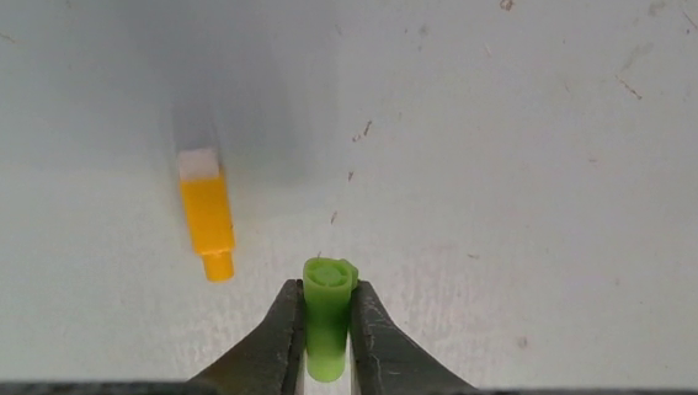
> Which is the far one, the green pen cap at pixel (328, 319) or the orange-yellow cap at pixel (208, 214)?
orange-yellow cap
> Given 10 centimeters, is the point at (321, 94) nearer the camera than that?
No.
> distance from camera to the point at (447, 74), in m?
0.168
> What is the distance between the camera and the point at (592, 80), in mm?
182
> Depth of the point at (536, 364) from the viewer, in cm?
22.7
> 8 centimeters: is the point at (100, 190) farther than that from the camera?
Yes.
